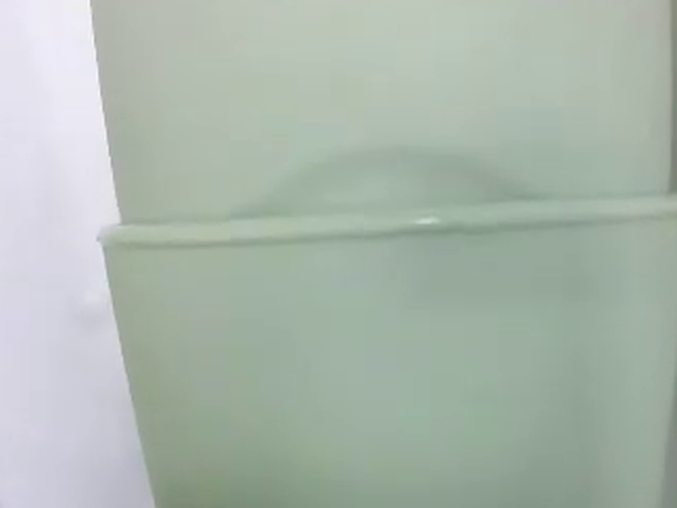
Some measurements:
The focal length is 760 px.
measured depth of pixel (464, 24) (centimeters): 5.8
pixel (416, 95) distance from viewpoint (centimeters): 5.9
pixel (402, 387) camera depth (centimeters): 6.2
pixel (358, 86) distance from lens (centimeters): 5.9
